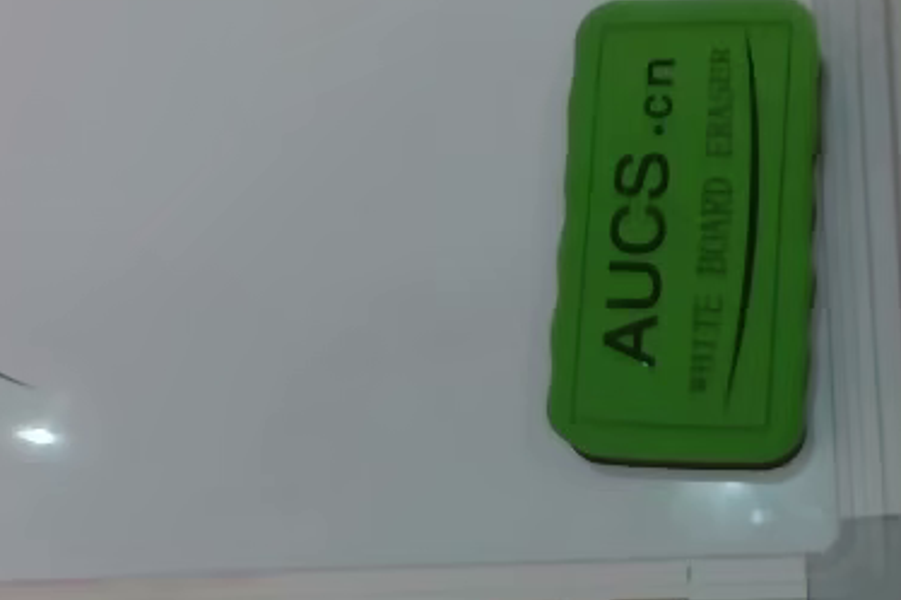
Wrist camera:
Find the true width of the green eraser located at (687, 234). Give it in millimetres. 56 millimetres, roughly.
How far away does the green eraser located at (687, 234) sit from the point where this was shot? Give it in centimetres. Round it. The depth is 33 centimetres.
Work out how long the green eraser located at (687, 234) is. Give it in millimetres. Approximately 109 millimetres.
